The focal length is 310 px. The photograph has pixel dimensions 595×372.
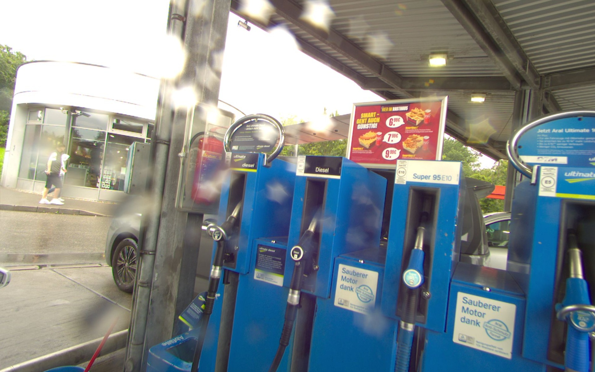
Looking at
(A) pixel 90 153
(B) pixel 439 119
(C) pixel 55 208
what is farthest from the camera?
(A) pixel 90 153

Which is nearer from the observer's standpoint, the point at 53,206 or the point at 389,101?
the point at 389,101

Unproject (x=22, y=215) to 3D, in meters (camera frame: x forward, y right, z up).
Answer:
(8.17, -7.39, -0.56)

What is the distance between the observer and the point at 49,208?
30.0ft

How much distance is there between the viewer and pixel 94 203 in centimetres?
1199

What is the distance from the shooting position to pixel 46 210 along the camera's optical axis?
9.09 m

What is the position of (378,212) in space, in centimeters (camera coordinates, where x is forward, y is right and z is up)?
(159, 41, -9)

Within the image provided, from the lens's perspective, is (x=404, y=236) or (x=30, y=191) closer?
(x=404, y=236)

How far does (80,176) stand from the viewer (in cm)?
1343

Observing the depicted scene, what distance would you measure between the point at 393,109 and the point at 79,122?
741 inches

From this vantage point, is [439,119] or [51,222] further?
[51,222]

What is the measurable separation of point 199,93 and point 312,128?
12.0 metres

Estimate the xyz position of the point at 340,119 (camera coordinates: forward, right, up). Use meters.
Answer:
(1.26, 0.17, 0.30)

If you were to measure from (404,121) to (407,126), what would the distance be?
0.03 metres

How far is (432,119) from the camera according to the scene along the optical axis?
4.00ft

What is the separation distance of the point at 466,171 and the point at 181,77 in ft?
5.77

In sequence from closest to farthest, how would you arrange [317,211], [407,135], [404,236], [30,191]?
1. [407,135]
2. [317,211]
3. [404,236]
4. [30,191]

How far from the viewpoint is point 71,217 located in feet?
29.5

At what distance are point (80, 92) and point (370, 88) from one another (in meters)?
15.0

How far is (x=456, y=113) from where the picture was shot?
4.05 ft

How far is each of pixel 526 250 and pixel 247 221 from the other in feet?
7.24

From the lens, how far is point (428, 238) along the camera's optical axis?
2.25m

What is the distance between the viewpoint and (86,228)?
306 inches
